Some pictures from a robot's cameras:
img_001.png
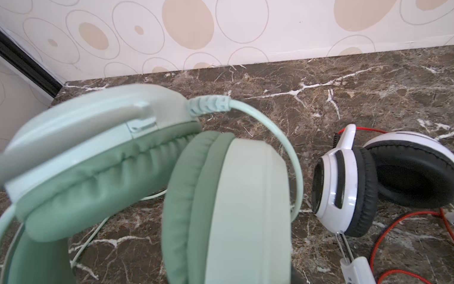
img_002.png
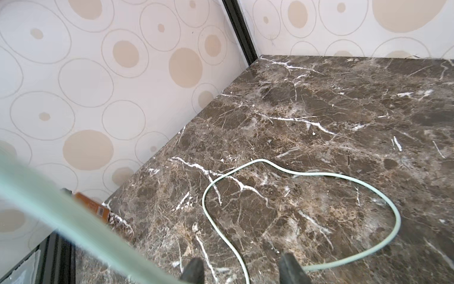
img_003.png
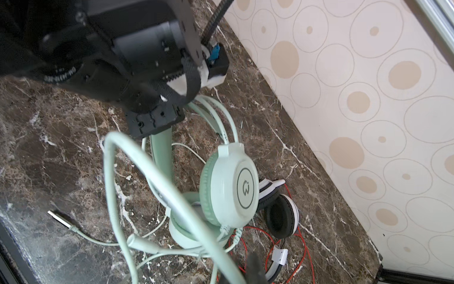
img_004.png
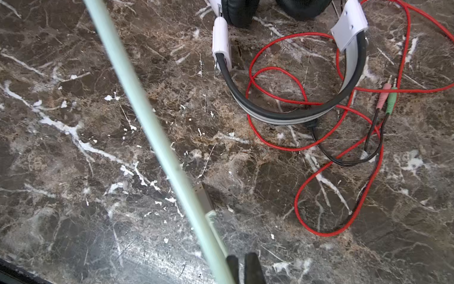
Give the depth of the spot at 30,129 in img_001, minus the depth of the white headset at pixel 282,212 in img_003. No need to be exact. -15 inches
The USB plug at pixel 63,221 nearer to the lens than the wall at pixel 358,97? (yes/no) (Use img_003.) yes
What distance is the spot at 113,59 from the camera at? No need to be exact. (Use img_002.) 21 inches
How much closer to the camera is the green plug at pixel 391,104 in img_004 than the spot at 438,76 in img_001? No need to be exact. 4 inches
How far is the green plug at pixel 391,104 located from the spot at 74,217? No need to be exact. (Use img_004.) 16 inches
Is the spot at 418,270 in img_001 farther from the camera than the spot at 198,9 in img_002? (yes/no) no
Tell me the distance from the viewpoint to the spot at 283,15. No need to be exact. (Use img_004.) 11 inches
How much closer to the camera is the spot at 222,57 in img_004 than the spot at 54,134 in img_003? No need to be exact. 8 inches
